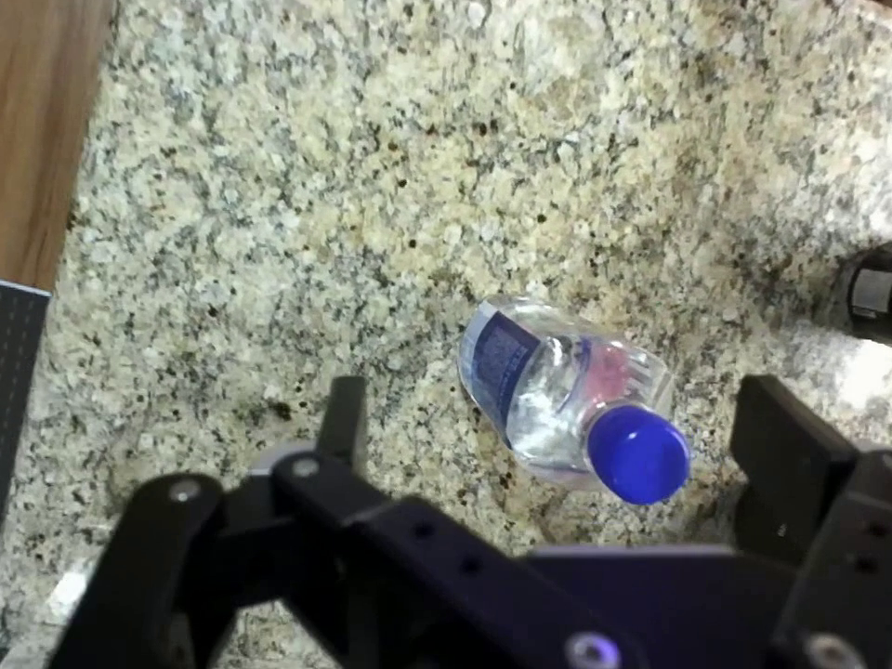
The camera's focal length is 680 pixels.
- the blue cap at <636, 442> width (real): 34 millimeters
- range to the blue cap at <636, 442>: 224 millimeters
